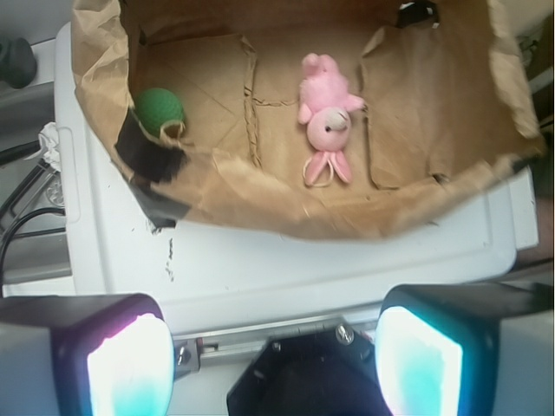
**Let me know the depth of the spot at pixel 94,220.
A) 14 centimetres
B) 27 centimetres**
B) 27 centimetres

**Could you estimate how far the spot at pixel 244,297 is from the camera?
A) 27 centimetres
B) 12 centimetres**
A) 27 centimetres

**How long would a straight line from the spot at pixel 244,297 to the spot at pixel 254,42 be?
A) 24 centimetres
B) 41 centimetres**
A) 24 centimetres

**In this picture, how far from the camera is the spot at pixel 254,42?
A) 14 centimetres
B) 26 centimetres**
B) 26 centimetres

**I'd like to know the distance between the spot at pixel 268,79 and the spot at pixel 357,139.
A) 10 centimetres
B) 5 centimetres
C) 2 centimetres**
A) 10 centimetres

